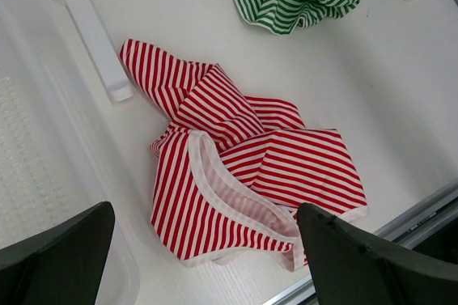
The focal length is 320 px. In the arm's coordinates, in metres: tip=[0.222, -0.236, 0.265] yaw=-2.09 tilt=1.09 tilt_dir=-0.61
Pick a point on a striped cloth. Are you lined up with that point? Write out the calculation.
Striped cloth: pixel (280, 3)
Spot straight below the gripper: (176, 229)
Offset right in the picture ≈ 0.137 m
Offset up in the picture ≈ 0.320 m
Picture right, in the arm's axes = (cos(yaw), sin(yaw)) = (cos(-2.09), sin(-2.09)) = (-0.496, -0.868)
Picture up, in the arm's axes = (-sin(yaw), cos(yaw)) = (0.868, -0.496)
Move = offset right * picture right + offset up * picture up = 0.137 * (-0.496, -0.868) + 0.320 * (0.868, -0.496) = (0.210, -0.278) m
Goal = tip + move = (0.222, -0.236) + (0.210, -0.278) = (0.432, -0.514) m
Length of the move = sqrt(0.210^2 + (-0.278)^2) = 0.348 m
Lined up (within 0.02 m)? 0.348 >= 0.02, so no
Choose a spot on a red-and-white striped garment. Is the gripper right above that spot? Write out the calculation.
Red-and-white striped garment: pixel (294, 165)
Spot straight below the gripper: (176, 229)
Offset right in the picture ≈ 0.136 m
Offset up in the picture ≈ 0.076 m
Picture right, in the arm's axes = (cos(yaw), sin(yaw)) = (cos(-2.09), sin(-2.09)) = (-0.496, -0.868)
Picture up, in the arm's axes = (-sin(yaw), cos(yaw)) = (0.868, -0.496)
Move = offset right * picture right + offset up * picture up = 0.136 * (-0.496, -0.868) + 0.076 * (0.868, -0.496) = (-0.001, -0.156) m
Goal = tip + move = (0.222, -0.236) + (-0.001, -0.156) = (0.221, -0.392) m
Length of the move = sqrt((-0.001)^2 + (-0.156)^2) = 0.156 m
Lined up (within 0.02 m)? 0.156 >= 0.02, so no
